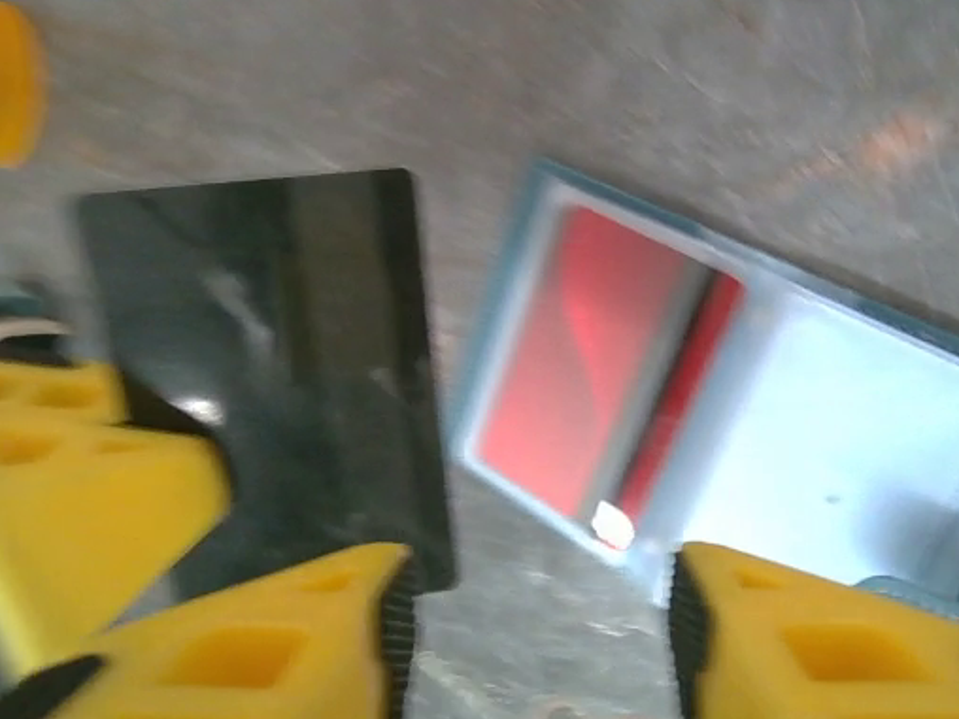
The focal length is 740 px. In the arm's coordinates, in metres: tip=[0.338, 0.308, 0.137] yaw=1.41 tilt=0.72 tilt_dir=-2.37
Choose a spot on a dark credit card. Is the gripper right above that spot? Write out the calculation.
Dark credit card: at (269, 399)
Where the gripper would land: (791, 423)
Offset right in the picture ~ -0.060 m
Offset up in the picture ~ 0.016 m
Picture right, in the arm's axes = (cos(yaw), sin(yaw)) = (cos(1.41), sin(1.41)) = (0.160, 0.987)
Picture up, in the arm's axes = (-sin(yaw), cos(yaw)) = (-0.987, 0.160)
Move = offset right * picture right + offset up * picture up = -0.060 * (0.160, 0.987) + 0.016 * (-0.987, 0.160) = (-0.025, -0.057) m
Target = tip + move = (0.338, 0.308) + (-0.025, -0.057) = (0.313, 0.251) m
Length of the move = sqrt((-0.025)**2 + (-0.057)**2) = 0.062 m
Lined up (within 0.02 m)? 0.062 >= 0.02, so no
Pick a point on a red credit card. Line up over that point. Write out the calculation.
Red credit card: at (599, 351)
Where the gripper would land: (791, 423)
Offset right in the picture ~ -0.053 m
Offset up in the picture ~ 0.014 m
Picture right, in the arm's axes = (cos(yaw), sin(yaw)) = (cos(1.41), sin(1.41)) = (0.160, 0.987)
Picture up, in the arm's axes = (-sin(yaw), cos(yaw)) = (-0.987, 0.160)
Move = offset right * picture right + offset up * picture up = -0.053 * (0.160, 0.987) + 0.014 * (-0.987, 0.160) = (-0.022, -0.050) m
Target = tip + move = (0.338, 0.308) + (-0.022, -0.050) = (0.316, 0.258) m
Length of the move = sqrt((-0.022)**2 + (-0.050)**2) = 0.055 m
Lined up to begin with (within 0.02 m)? 0.055 >= 0.02, so no
